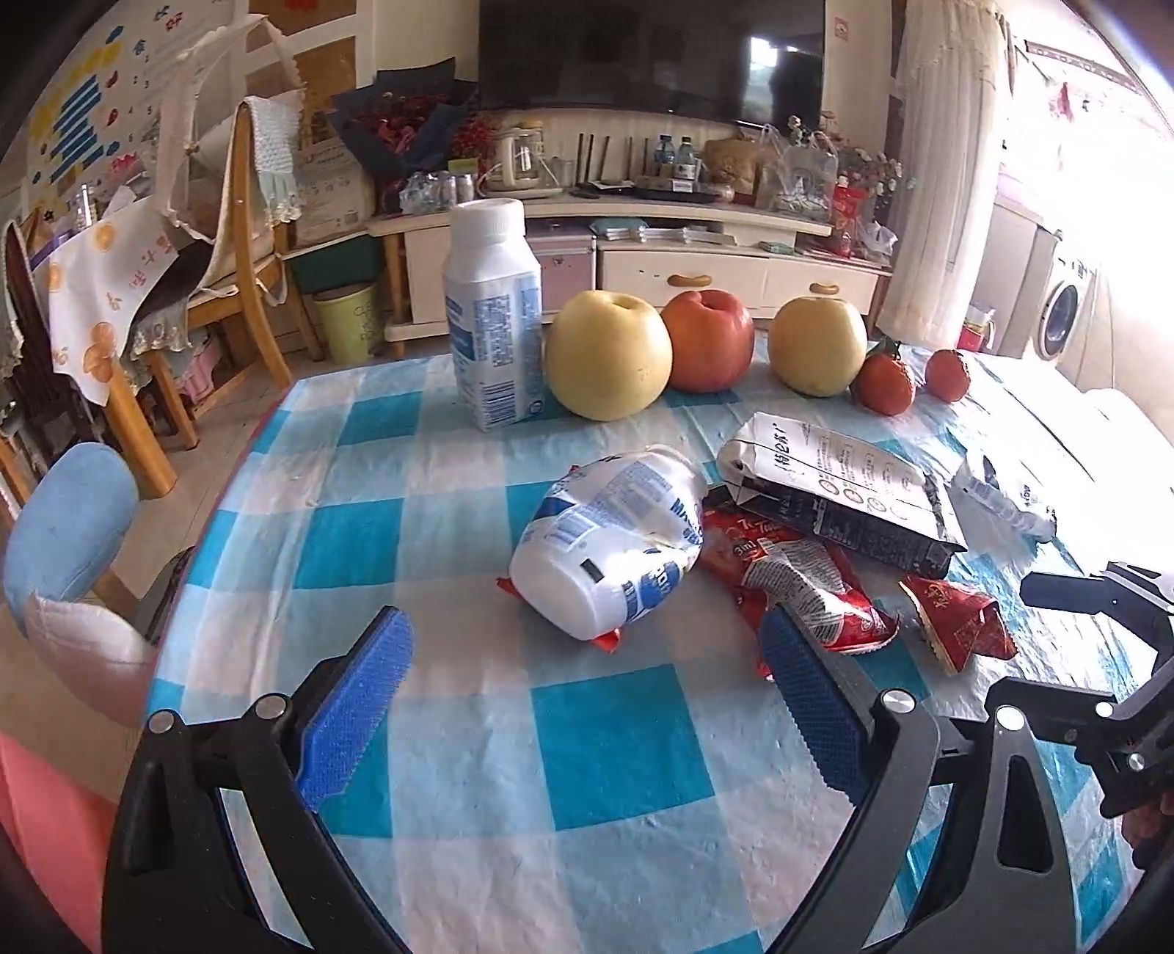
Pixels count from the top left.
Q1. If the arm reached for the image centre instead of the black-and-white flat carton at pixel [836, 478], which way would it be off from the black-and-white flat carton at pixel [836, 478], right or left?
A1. left

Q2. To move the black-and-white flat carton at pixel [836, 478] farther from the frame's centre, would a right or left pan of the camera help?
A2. left

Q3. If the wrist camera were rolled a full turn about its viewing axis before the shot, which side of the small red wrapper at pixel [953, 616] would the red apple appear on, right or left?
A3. left

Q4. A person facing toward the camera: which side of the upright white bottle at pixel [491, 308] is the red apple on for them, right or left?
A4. left

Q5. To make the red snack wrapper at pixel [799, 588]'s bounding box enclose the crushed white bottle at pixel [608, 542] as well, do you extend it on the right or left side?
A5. left

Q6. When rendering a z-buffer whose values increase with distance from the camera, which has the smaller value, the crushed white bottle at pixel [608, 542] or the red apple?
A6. the crushed white bottle

